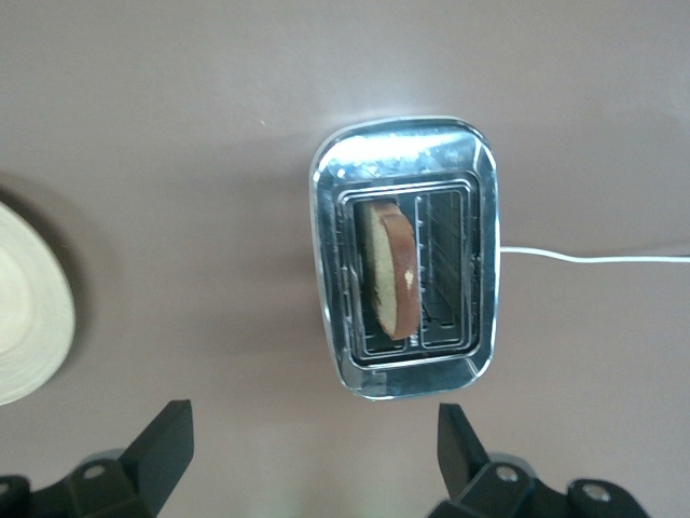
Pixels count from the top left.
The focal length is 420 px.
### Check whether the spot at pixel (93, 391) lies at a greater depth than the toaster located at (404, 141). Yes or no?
yes

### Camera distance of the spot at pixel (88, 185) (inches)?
19.4 inches

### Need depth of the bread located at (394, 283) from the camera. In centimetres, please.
30.3 centimetres

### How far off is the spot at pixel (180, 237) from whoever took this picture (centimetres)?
51.8 centimetres

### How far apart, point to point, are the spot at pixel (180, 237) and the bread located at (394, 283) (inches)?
12.8 inches

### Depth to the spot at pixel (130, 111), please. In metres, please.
0.471 metres

